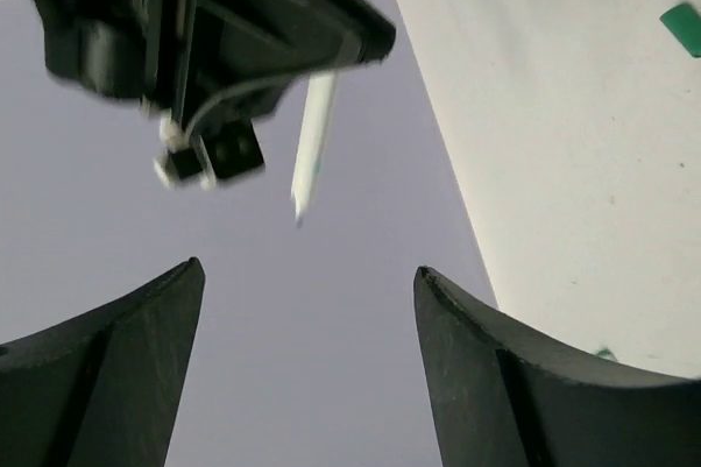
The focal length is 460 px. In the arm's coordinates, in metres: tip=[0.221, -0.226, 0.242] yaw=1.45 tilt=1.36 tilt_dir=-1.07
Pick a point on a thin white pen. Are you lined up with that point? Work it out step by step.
Thin white pen: pixel (321, 85)
Spot straight below the gripper: right of the image
Error right in the image ≈ -0.080 m
Error up in the image ≈ -0.051 m
Image right, in the arm's axes = (cos(yaw), sin(yaw)) = (cos(1.45), sin(1.45)) = (0.121, 0.993)
Image up, in the arm's axes = (-sin(yaw), cos(yaw)) = (-0.993, 0.121)
Move = error right * image right + error up * image up = -0.080 * (0.121, 0.993) + (-0.051) * (-0.993, 0.121) = (0.041, -0.086) m
Goal = tip + move = (0.221, -0.226) + (0.041, -0.086) = (0.262, -0.312) m
Distance to move = sqrt(0.041^2 + (-0.086)^2) = 0.095 m
Lined up (within 0.02 m)? 0.095 >= 0.02, so no
